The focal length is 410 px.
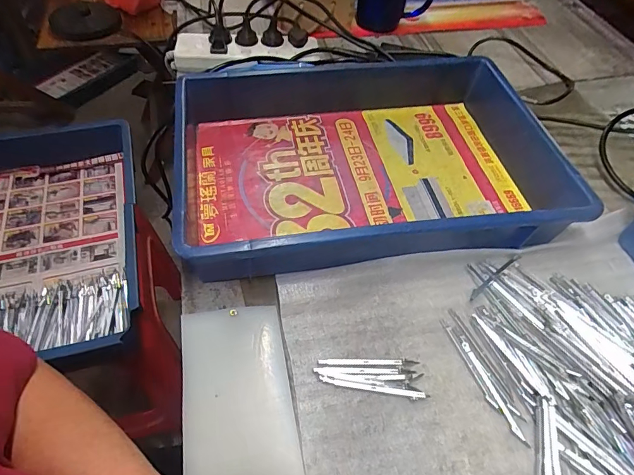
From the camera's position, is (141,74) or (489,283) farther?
(141,74)

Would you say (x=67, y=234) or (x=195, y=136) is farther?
(x=67, y=234)

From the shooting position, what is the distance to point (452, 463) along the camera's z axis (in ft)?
1.141

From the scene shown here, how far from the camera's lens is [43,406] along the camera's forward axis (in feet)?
0.877

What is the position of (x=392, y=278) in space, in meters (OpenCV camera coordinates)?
(0.078, 0.043, 0.438)

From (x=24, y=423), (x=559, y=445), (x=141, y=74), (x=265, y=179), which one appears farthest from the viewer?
(x=141, y=74)

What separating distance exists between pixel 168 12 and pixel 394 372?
840 millimetres

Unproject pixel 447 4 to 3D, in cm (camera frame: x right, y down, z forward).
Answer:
(24.2, -43.8, 79.3)

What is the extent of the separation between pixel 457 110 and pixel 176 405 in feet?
1.942

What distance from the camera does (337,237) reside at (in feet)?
1.262

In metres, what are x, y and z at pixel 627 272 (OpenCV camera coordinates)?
(0.338, 0.038, 0.476)

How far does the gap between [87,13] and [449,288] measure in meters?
0.870

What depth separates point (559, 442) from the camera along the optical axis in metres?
0.361

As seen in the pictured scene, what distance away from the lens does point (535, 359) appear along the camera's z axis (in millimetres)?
400

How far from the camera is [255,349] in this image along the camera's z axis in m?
0.377

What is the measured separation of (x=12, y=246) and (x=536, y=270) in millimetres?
710

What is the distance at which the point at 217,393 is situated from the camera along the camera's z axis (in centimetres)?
35.2

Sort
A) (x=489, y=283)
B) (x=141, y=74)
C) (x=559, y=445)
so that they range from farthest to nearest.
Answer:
1. (x=141, y=74)
2. (x=489, y=283)
3. (x=559, y=445)

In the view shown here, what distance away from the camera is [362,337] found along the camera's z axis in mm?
406

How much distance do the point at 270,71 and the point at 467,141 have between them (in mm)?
279

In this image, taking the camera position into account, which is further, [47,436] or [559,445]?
[559,445]

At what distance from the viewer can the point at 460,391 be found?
38.5 centimetres

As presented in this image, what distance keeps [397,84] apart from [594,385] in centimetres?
41.5
